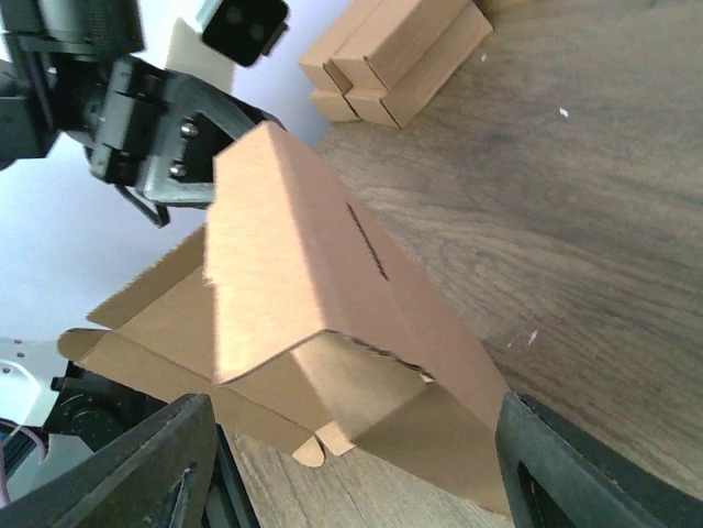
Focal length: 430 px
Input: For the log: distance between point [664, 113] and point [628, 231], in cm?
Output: 11.6 cm
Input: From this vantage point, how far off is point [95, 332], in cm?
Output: 24.0 cm
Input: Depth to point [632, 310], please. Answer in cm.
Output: 27.7 cm
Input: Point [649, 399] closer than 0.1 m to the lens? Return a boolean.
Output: false
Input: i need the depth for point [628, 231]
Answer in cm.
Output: 30.7 cm
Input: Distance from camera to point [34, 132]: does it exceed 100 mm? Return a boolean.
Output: true
